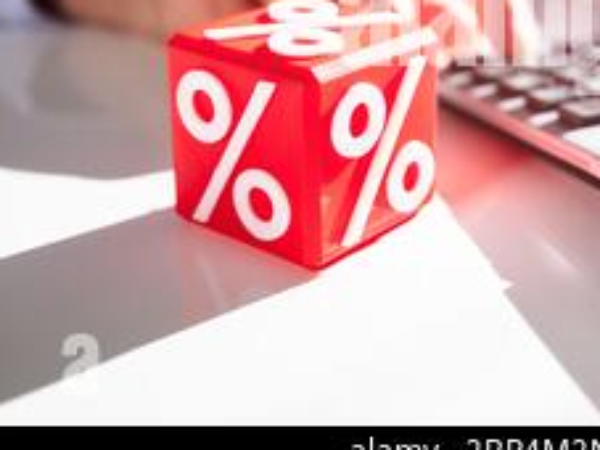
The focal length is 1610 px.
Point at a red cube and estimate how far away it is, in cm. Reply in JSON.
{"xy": [302, 125], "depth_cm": 42.1}
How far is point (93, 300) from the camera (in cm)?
41.6
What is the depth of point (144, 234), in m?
0.45
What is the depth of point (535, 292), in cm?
41.9
